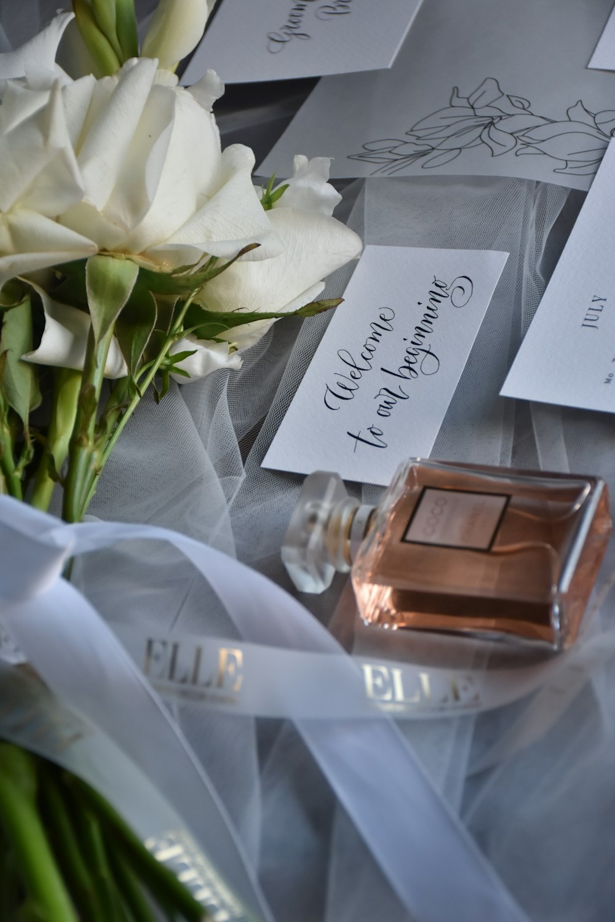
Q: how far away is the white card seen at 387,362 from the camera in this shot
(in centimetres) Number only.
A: 41.9
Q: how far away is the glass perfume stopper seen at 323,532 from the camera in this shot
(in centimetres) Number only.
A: 34.2
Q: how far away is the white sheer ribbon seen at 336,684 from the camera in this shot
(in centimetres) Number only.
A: 31.4
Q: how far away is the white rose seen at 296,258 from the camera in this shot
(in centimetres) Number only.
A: 39.1
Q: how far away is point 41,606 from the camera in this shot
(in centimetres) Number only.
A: 31.3
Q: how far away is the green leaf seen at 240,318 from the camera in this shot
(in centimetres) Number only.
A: 37.9
